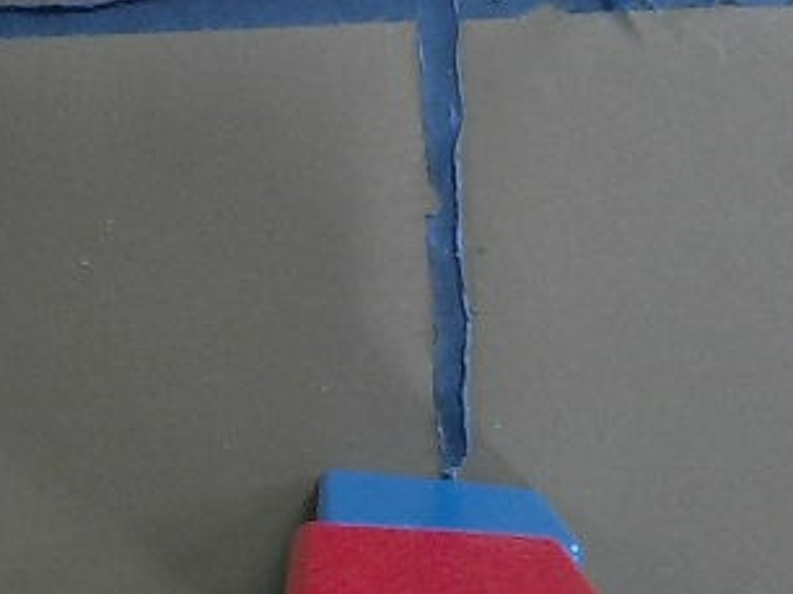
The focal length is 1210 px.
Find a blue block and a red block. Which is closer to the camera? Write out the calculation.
Blue block: pixel (358, 496), depth ≈ 25.0 cm
Red block: pixel (364, 584), depth ≈ 19.3 cm
Comparison: 19.3 < 25.0
Closer to the camera: red block
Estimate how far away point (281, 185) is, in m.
0.27
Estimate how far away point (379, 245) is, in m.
0.27
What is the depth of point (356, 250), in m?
0.27
